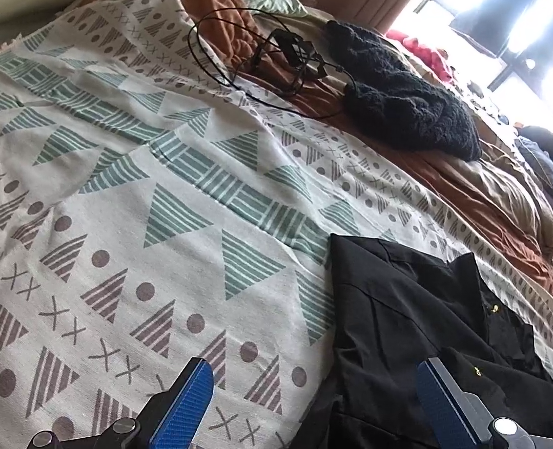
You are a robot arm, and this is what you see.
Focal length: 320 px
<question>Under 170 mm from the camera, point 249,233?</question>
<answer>nope</answer>
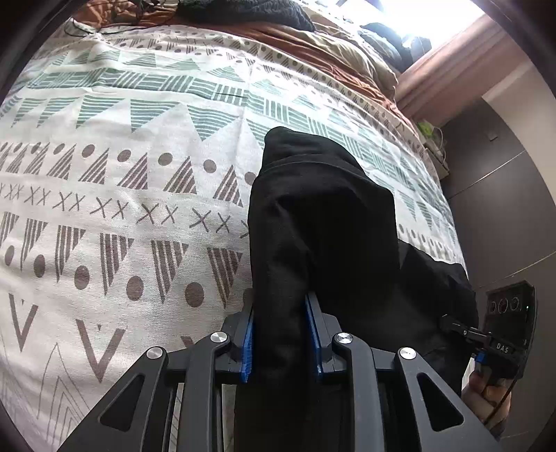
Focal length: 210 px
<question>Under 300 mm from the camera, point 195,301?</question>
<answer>yep</answer>
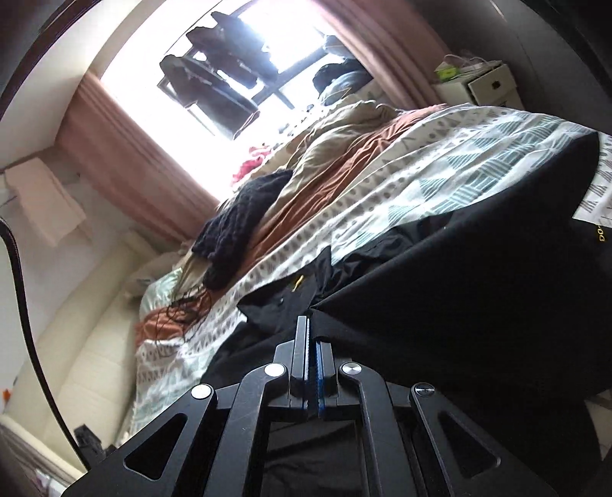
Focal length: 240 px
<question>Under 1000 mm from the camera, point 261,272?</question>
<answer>yep</answer>
